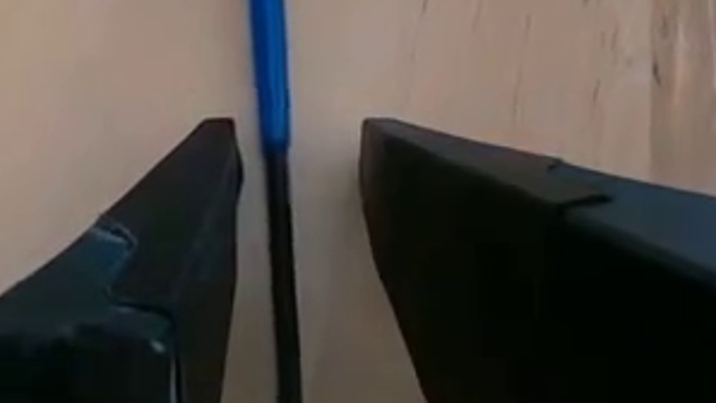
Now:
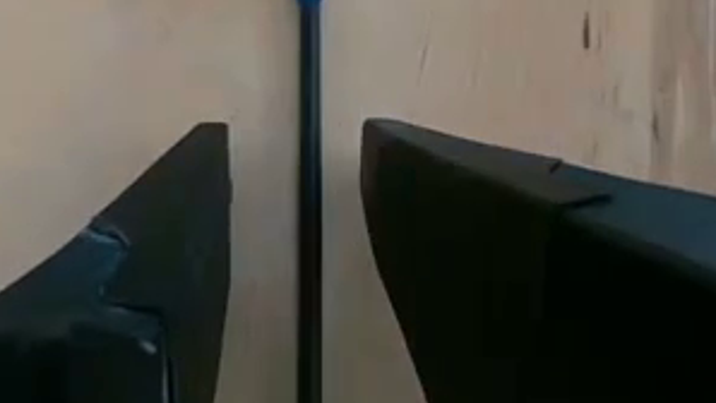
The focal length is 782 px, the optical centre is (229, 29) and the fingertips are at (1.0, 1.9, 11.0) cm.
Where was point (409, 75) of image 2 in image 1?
[410, 21]
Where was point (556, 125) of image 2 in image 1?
[556, 70]
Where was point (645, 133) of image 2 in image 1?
[646, 75]
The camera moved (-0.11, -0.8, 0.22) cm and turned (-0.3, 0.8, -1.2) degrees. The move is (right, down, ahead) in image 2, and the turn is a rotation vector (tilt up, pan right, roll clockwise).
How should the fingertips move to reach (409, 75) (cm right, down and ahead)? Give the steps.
Match in image 1: (410, 21)
Lens distortion: small
Without the rotation = (410, 21) rotated by (0.3, -0.8, 1.2) degrees = (399, 21)
Parallax in y = 21 - 75 = -54 px
Pixels from centre = 21 - 29 = -8 px
Depth = (focal length · move down - pixels from centre · move ahead) / parallax = (782 · (-0.8) - (-8) · 0.22) / (-54) = (-625.6 - (-1.76)) / (-54) = -623.84 / (-54) = 11.6 cm
Right of the camera = (x - centre x) · depth / focal length = (409 - 229) · 11.6 / 782 = 2.7 cm
Down from the camera = (y - centre y) · depth / focal length = (75 - 29) · 11.6 / 782 = 0.7 cm
Offset = (right, down, depth) - fingertips = (2.7, 0.7, 11.6) - (1.0, 1.9, 11.0) = (1.7, -1.2, 0.6) cm
If I closed now, would that point be between the fingertips? maybe
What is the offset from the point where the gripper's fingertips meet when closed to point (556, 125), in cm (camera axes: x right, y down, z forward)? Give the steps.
Match in image 1: (556, 70)
Lens distortion: small
Without the rotation = (556, 70) rotated by (0.3, -0.8, 1.2) degrees = (542, 72)
Parallax in y = 72 - 125 = -53 px
Pixels from centre = 72 - 29 = 43 px
Depth = (focal length · move down - pixels from centre · move ahead) / parallax = (782 · (-0.8) - 43 · 0.22) / (-53) = (-625.6 - 9.46) / (-53) = -635.06 / (-53) = 12.0 cm
Right of the camera = (x - centre x) · depth / focal length = (556 - 229) · 12.0 / 782 = 5.0 cm
Down from the camera = (y - centre y) · depth / focal length = (125 - 29) · 12.0 / 782 = 1.5 cm
Offset = (right, down, depth) - fingertips = (5.0, 1.5, 12.0) - (1.0, 1.9, 11.0) = (4.0, -0.4, 1.0) cm
If I closed now, would that point be between the fingertips? maybe
